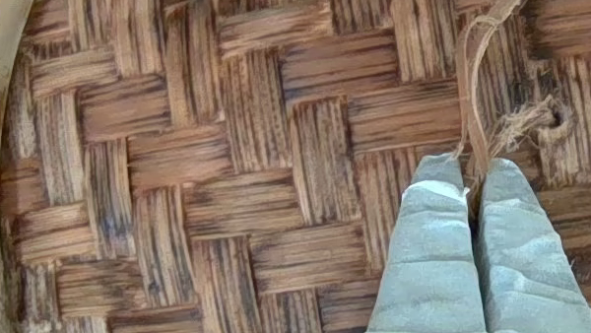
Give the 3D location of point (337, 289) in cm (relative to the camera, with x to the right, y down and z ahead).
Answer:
(1.0, 2.8, 14.6)

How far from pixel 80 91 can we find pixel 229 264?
54mm

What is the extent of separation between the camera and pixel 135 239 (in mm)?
158

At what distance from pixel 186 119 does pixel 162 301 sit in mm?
43

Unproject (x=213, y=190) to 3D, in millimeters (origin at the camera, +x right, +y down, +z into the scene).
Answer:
(-18, 6, 153)

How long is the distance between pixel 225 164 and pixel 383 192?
3.7cm

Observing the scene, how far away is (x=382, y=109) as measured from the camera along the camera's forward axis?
0.14 metres

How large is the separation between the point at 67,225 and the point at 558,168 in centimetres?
11.6

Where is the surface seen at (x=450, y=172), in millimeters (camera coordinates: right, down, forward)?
(32, 1, 130)

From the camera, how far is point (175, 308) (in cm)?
15.6

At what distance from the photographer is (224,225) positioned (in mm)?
152

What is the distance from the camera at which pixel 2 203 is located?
0.17m

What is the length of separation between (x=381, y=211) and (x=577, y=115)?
0.05m

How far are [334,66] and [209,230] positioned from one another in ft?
0.15

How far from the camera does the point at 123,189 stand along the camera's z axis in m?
0.16

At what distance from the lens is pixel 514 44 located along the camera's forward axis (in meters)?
0.14

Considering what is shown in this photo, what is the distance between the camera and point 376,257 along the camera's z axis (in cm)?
14.4

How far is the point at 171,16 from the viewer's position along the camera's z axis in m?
0.16
